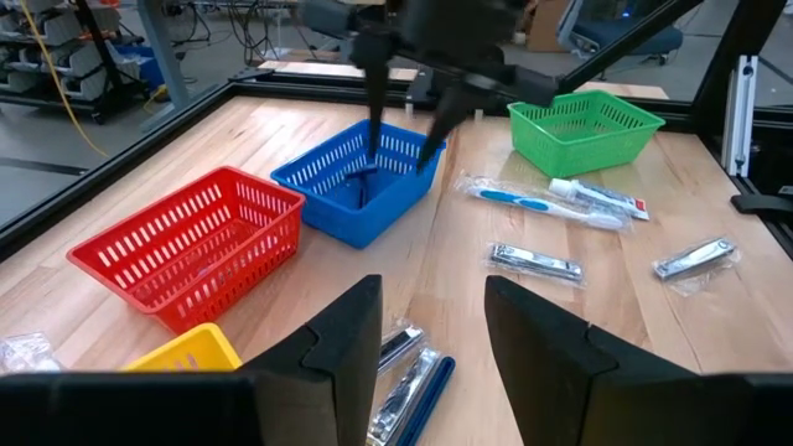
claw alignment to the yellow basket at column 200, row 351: left by 13 cm and down by 10 cm
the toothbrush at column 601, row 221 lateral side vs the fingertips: right
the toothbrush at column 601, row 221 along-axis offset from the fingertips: 28 cm
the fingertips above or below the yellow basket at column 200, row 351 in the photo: above
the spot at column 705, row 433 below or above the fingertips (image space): below
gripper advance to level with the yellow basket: 11 cm
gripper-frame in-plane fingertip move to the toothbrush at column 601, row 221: right by 19 cm and down by 8 cm
